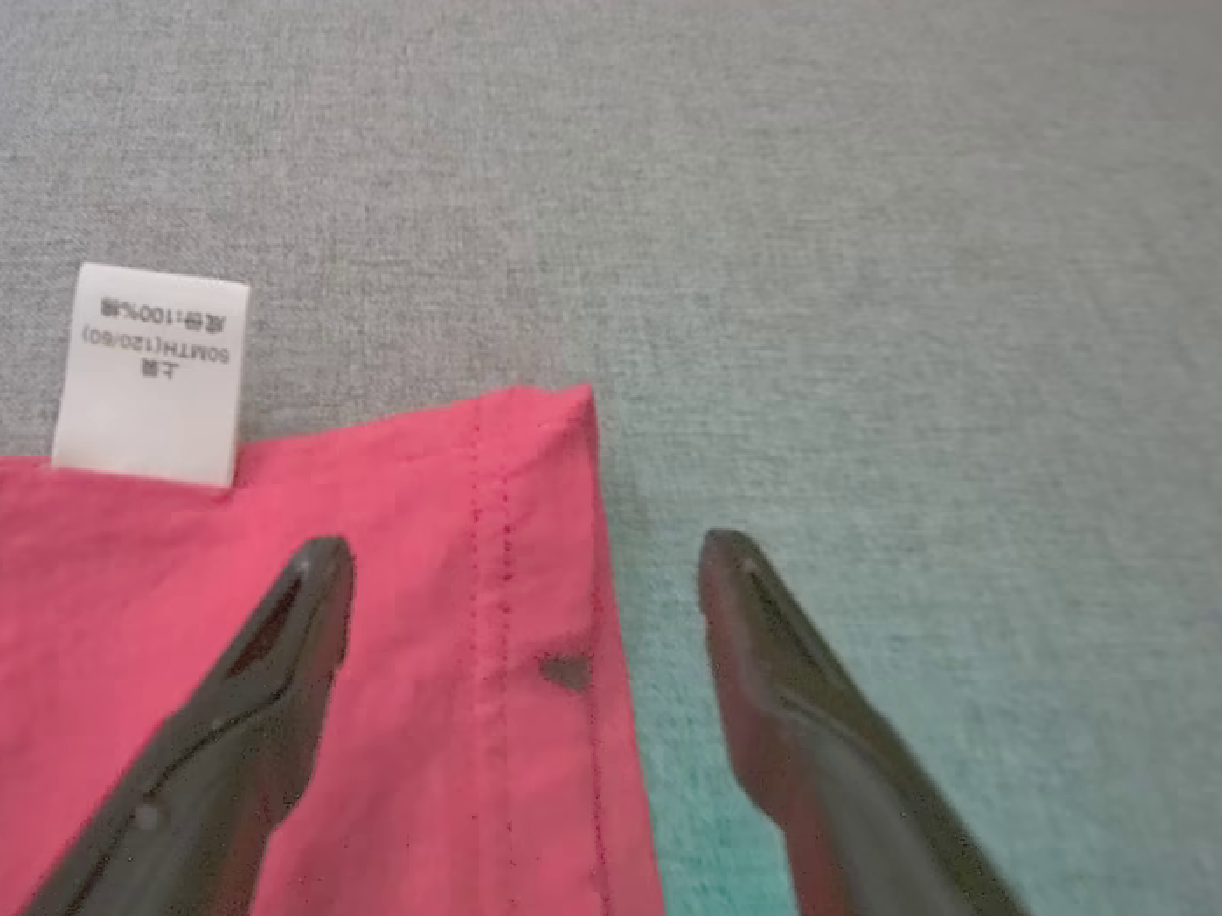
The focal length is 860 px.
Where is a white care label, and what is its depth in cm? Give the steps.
Location: (152, 364)
Endpoints: (141, 475), (167, 275)
Size in the image = sqrt((167 - 141)**2 + (475 - 275)**2) = 202 px
Physical size ~ 3.4 cm
Distance = focal length * physical size / size in the image = 860 * 3.4 / 202 = 14.5 cm
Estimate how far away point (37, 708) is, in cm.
12.7
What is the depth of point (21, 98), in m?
0.203
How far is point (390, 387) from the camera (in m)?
0.161
